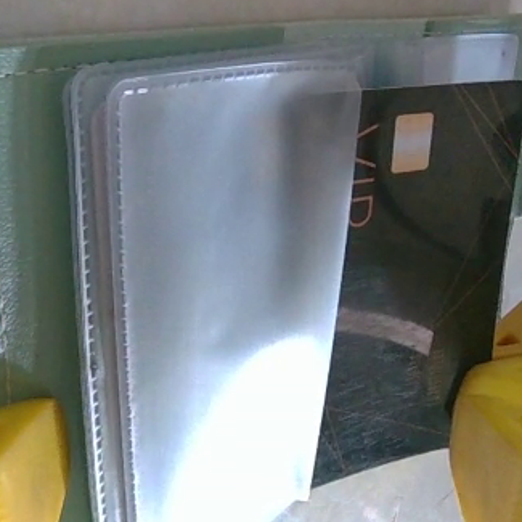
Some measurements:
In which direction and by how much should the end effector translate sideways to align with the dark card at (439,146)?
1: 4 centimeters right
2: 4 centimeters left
1
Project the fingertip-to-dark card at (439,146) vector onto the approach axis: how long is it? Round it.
5 centimeters.
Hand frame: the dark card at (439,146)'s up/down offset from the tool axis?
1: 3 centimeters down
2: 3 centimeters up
2
